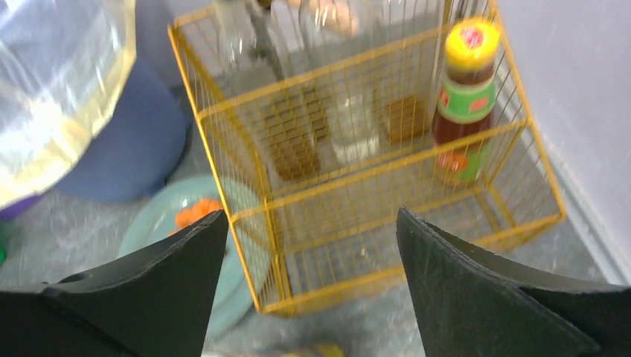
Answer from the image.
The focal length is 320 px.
Which side of centre would the teal plate at x=152, y=227 appear on in a copy of this photo wrongly mirrored left-to-right twice, right or left?
Left
Which way, right or left, is the correct direction to pan the camera to centre the teal plate at x=152, y=227?
Left
